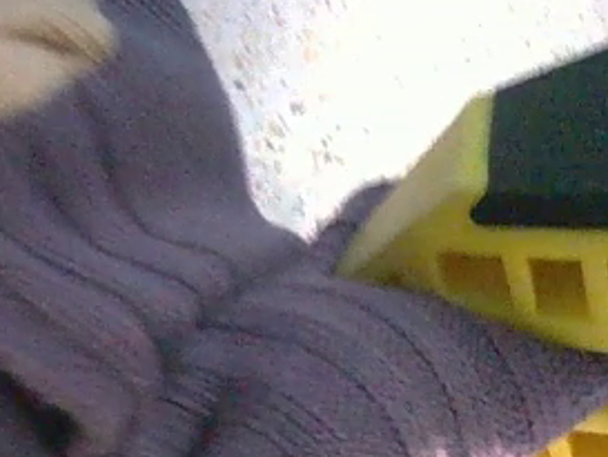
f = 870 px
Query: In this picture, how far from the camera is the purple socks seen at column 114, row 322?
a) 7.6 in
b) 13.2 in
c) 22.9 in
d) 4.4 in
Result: d)
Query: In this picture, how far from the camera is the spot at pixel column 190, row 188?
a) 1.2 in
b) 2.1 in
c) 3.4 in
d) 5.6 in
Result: d)
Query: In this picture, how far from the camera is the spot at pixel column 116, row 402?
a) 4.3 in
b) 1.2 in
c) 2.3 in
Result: a)
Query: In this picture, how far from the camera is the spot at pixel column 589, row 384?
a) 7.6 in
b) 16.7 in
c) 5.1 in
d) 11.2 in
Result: c)
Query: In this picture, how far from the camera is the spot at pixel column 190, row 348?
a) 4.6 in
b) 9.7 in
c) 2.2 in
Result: a)
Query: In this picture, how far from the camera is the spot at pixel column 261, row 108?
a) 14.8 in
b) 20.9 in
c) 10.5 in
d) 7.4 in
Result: d)
